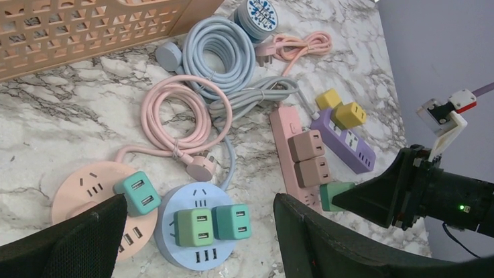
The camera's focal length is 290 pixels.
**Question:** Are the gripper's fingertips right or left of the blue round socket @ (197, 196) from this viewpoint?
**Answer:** right

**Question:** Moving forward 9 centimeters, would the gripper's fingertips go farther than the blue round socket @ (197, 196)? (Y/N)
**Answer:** N

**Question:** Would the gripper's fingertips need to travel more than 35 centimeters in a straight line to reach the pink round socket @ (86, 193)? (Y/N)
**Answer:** N

